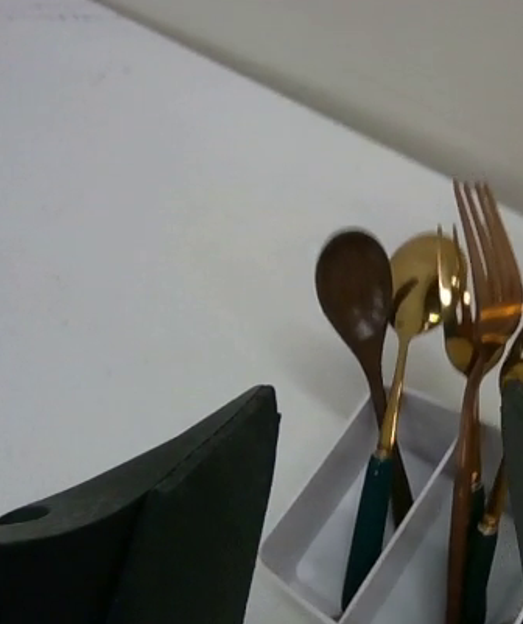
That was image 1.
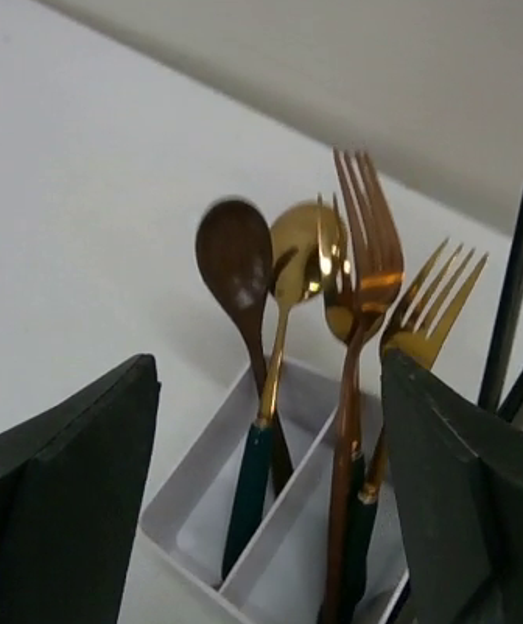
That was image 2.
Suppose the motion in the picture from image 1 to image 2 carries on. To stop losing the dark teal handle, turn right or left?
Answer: left
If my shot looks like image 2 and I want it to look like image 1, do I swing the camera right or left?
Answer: left
